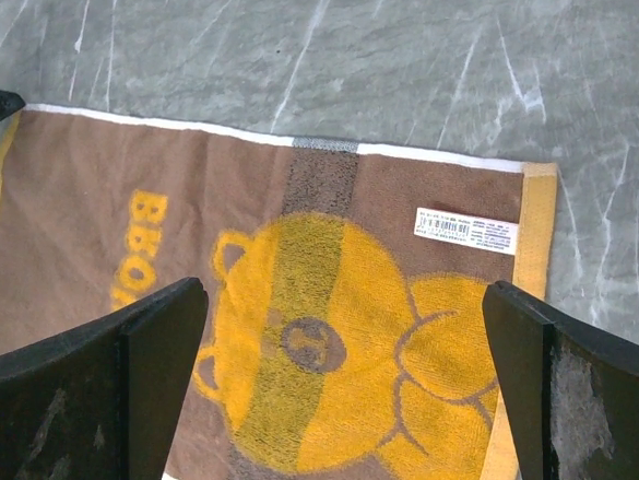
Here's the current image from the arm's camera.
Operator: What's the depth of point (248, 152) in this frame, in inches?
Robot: 13.0 in.
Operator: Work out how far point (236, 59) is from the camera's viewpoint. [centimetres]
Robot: 34.4 cm.
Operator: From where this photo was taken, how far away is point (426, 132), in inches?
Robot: 10.5 in.
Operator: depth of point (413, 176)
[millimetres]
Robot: 269 mm.
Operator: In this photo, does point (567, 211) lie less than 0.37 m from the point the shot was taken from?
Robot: Yep.
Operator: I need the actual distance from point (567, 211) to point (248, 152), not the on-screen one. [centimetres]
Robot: 20.7 cm.
